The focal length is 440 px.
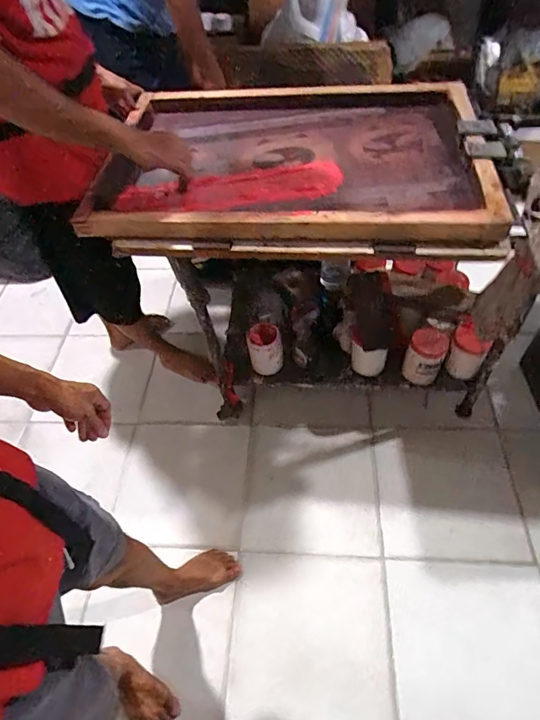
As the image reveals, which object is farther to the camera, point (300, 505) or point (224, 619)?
point (300, 505)

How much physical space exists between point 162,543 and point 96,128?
105.9 centimetres

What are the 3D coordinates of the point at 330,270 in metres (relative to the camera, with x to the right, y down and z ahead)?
(0.223, -0.330, 1.611)

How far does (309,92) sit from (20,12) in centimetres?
71.0

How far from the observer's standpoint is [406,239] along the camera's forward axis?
858 mm

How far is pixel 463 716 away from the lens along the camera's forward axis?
100.0cm

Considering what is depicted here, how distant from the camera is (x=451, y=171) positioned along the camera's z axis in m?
1.001

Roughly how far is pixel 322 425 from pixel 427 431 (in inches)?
13.46

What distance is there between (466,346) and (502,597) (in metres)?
0.665

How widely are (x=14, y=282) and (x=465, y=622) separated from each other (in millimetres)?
2180

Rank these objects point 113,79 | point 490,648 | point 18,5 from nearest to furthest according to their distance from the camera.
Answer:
1. point 18,5
2. point 490,648
3. point 113,79

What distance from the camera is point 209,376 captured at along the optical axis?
5.268 ft

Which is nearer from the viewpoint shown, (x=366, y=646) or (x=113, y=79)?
(x=366, y=646)

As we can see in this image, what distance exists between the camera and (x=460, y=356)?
1.325m

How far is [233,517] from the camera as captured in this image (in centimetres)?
130.6

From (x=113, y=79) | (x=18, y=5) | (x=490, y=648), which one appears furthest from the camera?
(x=113, y=79)

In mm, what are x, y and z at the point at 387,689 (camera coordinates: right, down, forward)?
(276, 773, 1022)

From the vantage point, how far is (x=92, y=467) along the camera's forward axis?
1.404 meters

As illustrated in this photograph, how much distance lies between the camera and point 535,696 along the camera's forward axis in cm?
102.7

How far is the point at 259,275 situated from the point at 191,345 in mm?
395

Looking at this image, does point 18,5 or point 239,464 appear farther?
point 239,464

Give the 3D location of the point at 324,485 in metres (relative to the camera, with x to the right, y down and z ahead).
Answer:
(0.169, 0.387, 1.348)

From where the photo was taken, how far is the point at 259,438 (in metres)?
1.426
